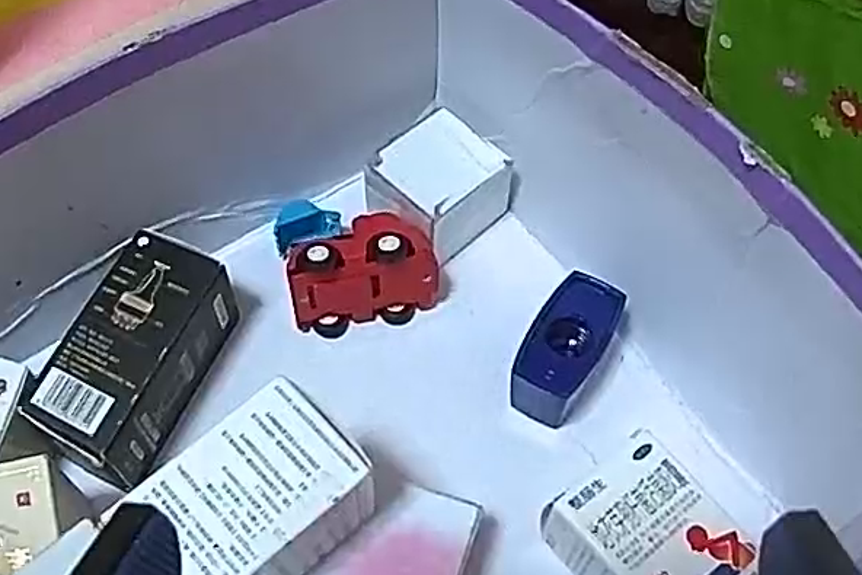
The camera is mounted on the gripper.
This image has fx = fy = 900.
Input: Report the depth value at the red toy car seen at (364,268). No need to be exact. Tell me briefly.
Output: 32 cm.
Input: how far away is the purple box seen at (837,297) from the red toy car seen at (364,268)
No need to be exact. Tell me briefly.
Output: About 16 cm, straight-line.
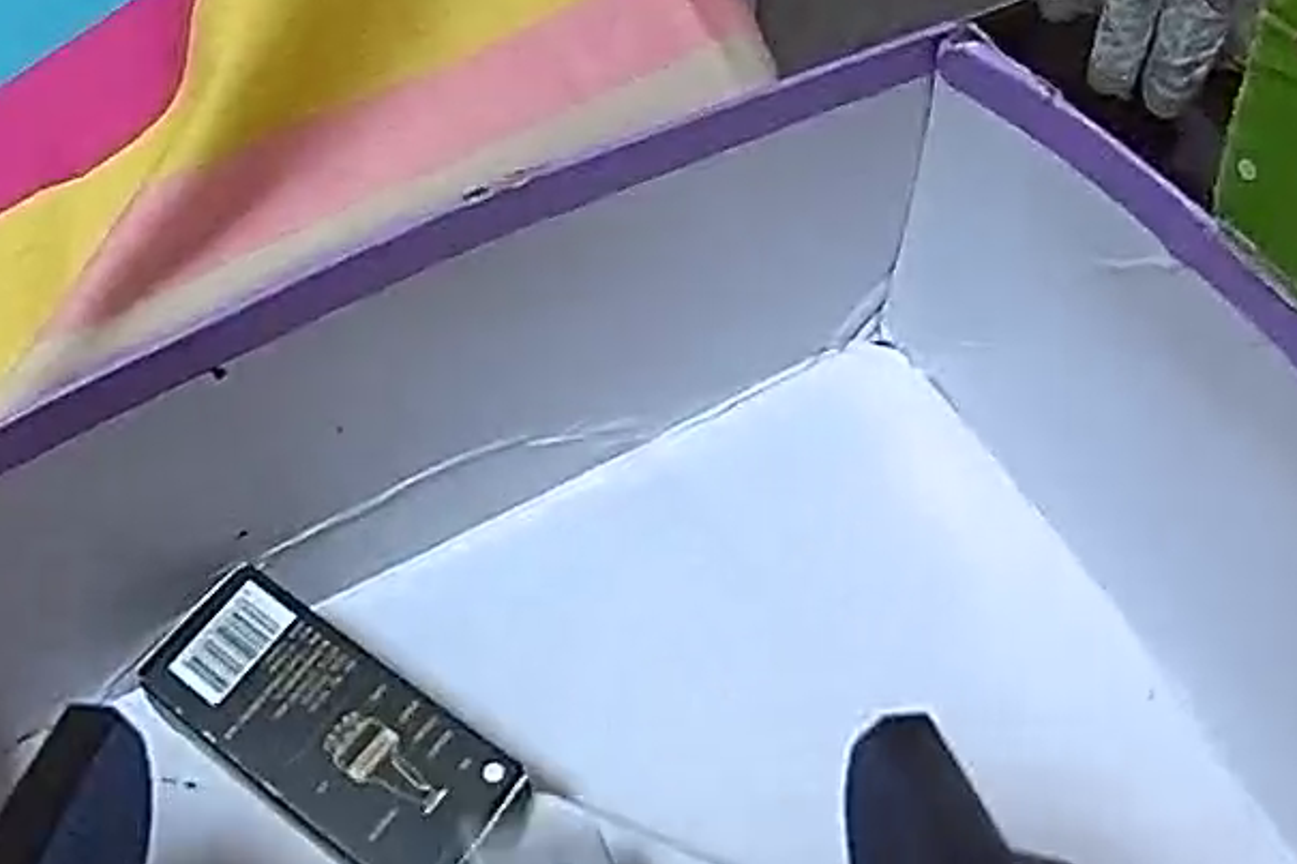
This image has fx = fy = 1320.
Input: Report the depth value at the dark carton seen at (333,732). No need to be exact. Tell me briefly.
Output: 27 cm.
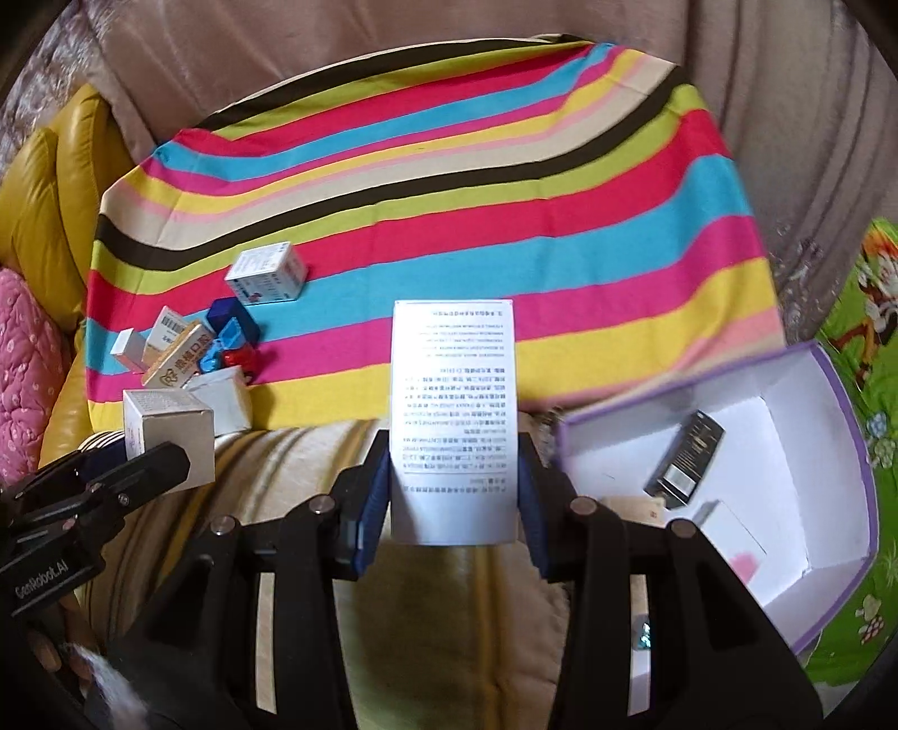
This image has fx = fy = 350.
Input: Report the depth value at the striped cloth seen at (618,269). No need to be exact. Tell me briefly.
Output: 26 cm.
